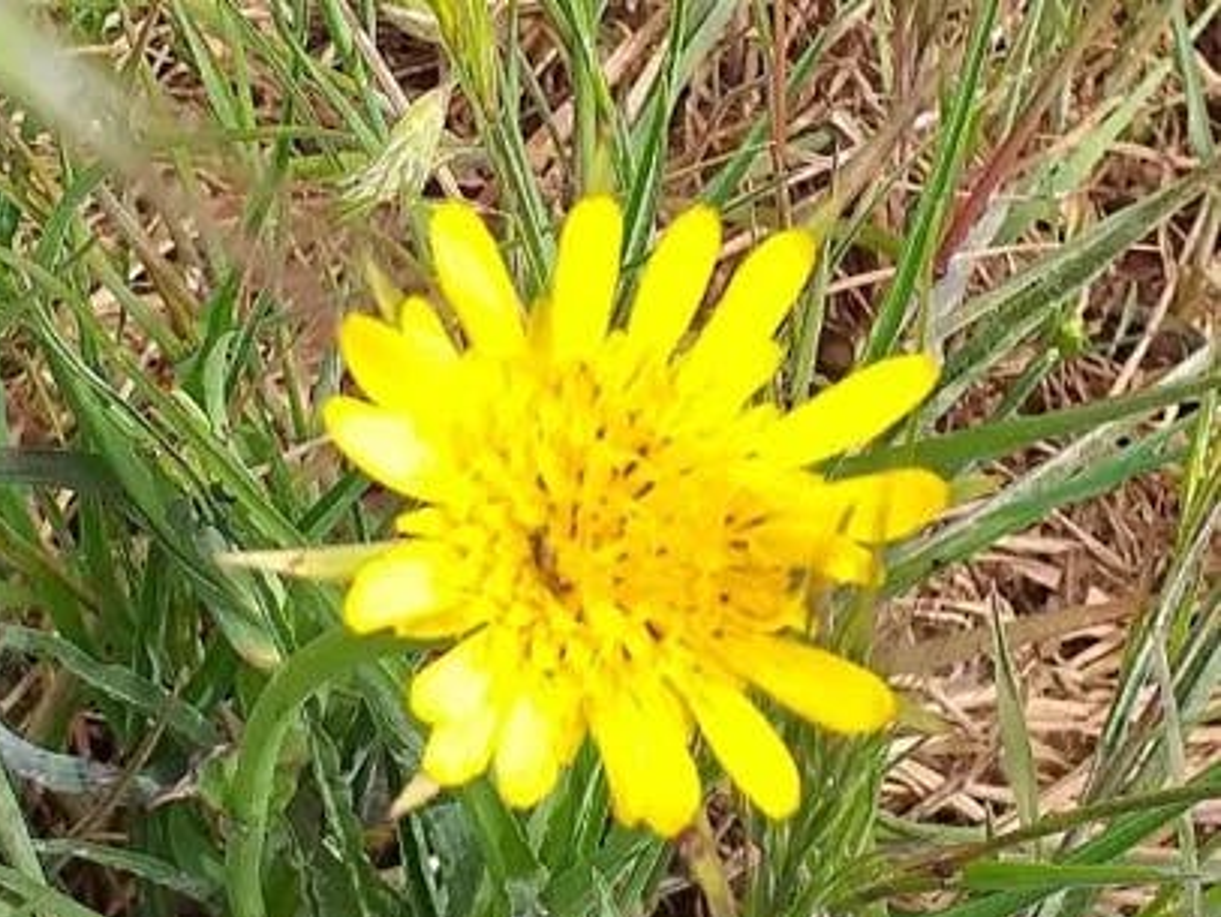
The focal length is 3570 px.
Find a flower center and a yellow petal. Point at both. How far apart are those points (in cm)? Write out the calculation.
Flower center: pixel (618, 509), depth ≈ 23.0 cm
Yellow petal: pixel (852, 410), depth ≈ 23.7 cm
Difference across the image ≈ 1.7 cm
Depth difference = 23.7 − 23.0 = 0.7 cm
Total distance = √(difference across the image² + depth difference²) = √(1.7² + 0.7²) = 1.8 cm
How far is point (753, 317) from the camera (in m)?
0.240
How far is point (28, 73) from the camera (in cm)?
20.7
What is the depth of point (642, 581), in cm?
22.8
